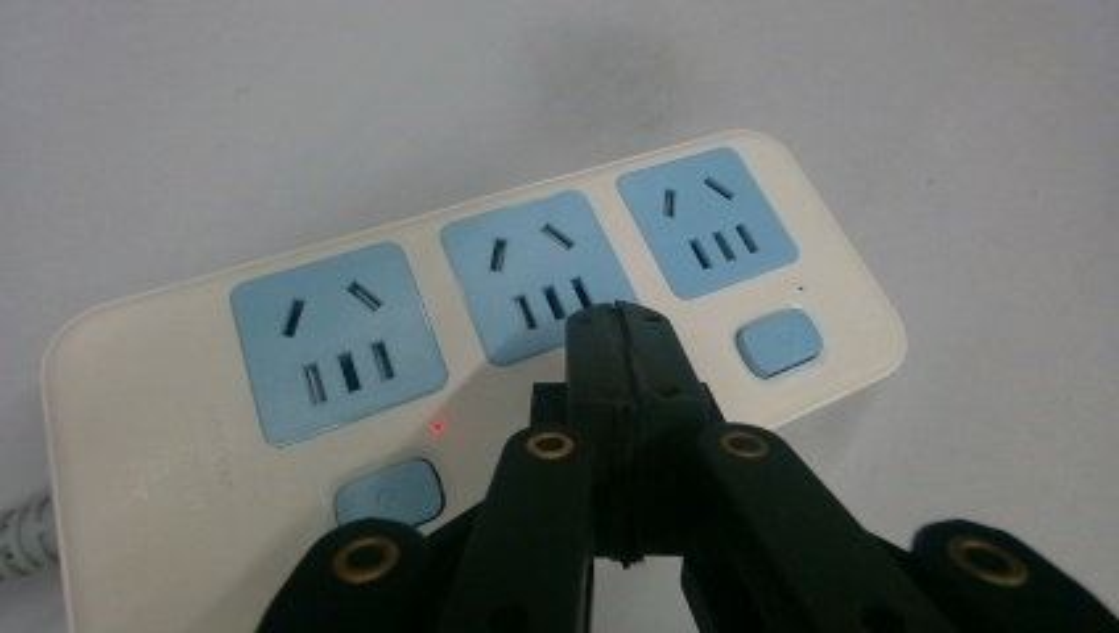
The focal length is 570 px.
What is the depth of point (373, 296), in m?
0.113
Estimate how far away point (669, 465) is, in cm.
7.8
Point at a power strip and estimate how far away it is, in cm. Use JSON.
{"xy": [286, 396], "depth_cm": 10.4}
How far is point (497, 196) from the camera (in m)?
0.126
